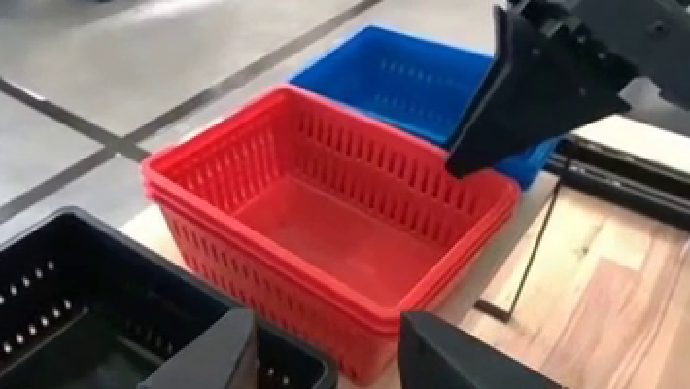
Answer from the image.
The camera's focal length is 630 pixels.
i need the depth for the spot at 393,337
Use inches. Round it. Approximately 10 in
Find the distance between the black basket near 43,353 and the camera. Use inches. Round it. Approximately 11 in
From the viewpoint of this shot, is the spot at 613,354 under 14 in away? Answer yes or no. No
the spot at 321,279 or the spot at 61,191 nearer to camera The spot at 321,279
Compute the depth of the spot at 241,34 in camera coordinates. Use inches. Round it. Approximately 114 in
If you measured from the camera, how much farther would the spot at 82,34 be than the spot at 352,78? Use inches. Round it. Approximately 93 in
